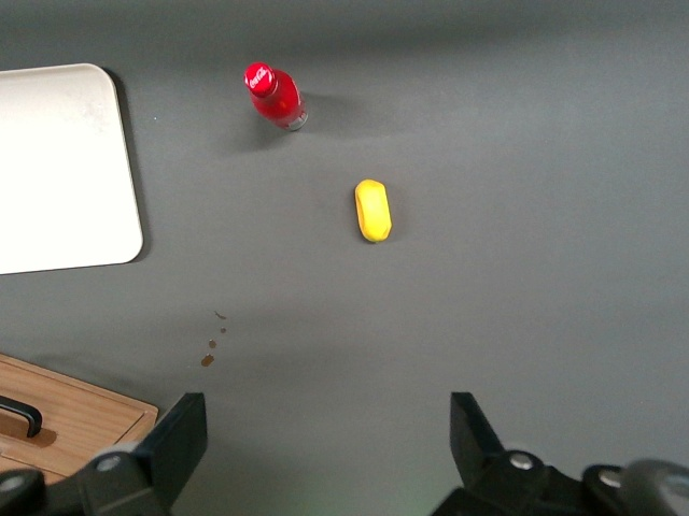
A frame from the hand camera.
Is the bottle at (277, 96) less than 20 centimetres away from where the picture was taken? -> Nope
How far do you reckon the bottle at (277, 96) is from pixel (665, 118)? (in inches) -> 21 inches
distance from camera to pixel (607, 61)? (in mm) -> 543 millimetres
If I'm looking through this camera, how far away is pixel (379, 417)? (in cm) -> 63 centimetres
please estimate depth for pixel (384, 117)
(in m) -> 0.56 metres
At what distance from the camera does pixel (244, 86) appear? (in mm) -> 548 millimetres
